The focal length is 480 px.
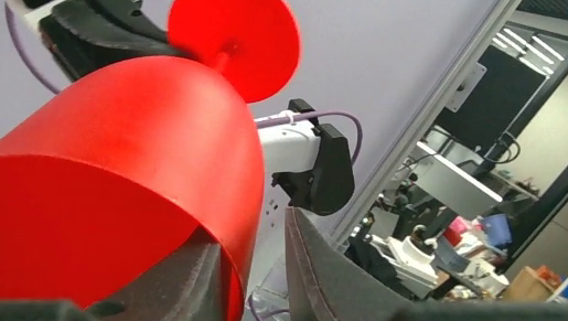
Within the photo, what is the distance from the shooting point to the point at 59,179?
109 millimetres

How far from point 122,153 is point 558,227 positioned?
4864 millimetres

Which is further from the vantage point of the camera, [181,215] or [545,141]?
[545,141]

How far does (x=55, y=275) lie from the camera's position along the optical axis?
0.12 meters

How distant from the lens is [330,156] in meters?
0.54

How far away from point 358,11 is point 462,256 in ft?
12.75

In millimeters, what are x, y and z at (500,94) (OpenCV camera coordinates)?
(459, -141, 1020)

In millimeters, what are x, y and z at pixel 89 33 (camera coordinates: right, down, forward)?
(-126, -82, 301)

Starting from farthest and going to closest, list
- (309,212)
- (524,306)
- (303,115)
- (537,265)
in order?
(537,265), (309,212), (303,115), (524,306)

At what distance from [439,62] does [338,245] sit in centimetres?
42.1

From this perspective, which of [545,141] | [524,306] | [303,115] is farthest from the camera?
[545,141]

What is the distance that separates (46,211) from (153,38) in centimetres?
20.2

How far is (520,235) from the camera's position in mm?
4550

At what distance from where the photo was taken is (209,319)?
3.79 inches

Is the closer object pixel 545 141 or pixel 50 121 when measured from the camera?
pixel 50 121

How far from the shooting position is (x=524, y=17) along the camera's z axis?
5.46m

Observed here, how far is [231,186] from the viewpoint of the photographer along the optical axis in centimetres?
13.2

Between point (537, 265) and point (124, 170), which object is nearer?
point (124, 170)

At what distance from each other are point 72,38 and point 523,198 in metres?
5.03

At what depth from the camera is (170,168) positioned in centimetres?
11.7

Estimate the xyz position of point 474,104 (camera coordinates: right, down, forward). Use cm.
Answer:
(41.6, -12.3, 104.7)

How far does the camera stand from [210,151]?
13.5cm

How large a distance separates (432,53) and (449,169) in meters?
0.40
